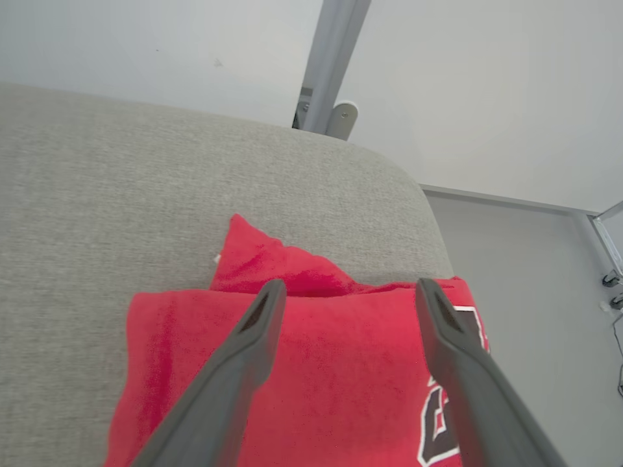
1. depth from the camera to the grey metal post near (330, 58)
roughly 408 millimeters
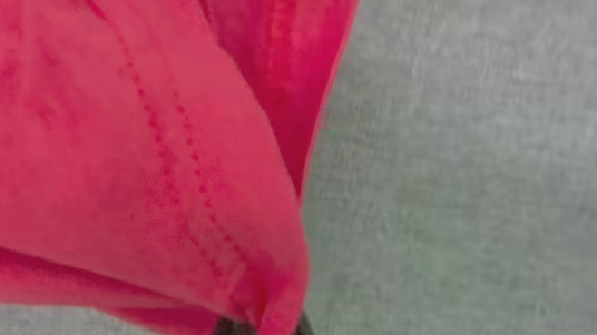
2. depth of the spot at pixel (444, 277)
roughly 143 millimeters
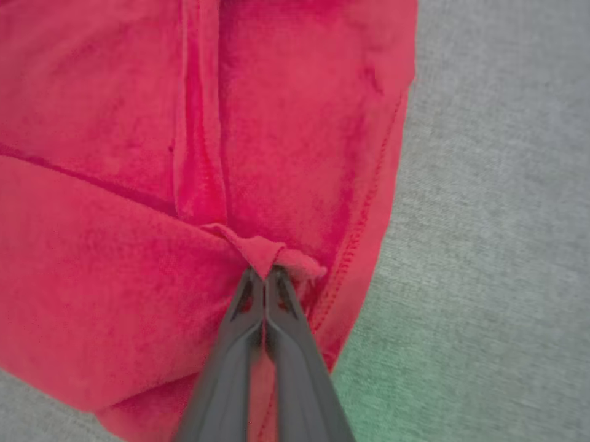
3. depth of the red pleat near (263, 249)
roughly 104 millimeters
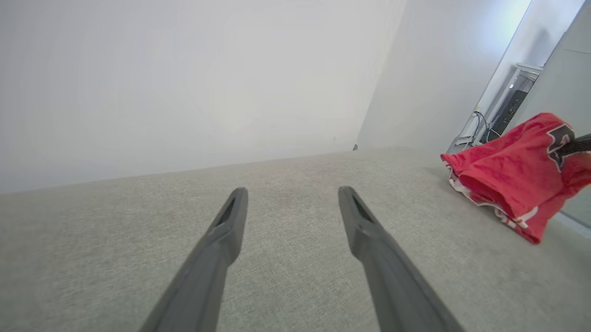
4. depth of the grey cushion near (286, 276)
roughly 182 millimeters
